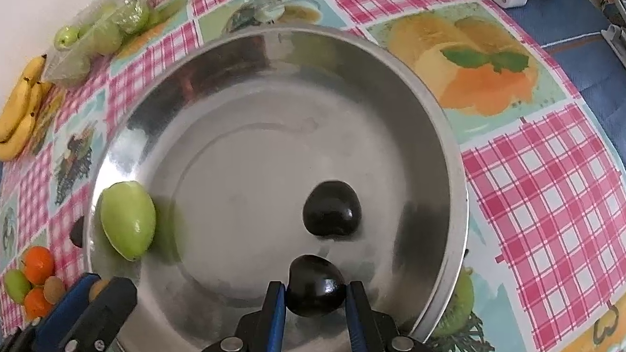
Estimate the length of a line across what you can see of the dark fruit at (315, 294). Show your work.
True size ≈ 2.5 cm
Opposite edges: (312, 316), (321, 257)
Size in the image = √((321 - 312)² + (316 - 257)²) = 60 px
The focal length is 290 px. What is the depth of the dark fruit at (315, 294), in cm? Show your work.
Distance from the camera = focal length × true size / size in the image = 290 × 2.5 / 60 = 12.1 cm
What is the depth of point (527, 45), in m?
0.147
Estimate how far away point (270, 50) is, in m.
0.165
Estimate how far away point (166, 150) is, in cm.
19.0
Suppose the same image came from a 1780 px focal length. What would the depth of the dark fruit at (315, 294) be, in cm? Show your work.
Distance from the camera = focal length × true size / size in the image = 1780 × 2.5 / 60 = 74.2 cm
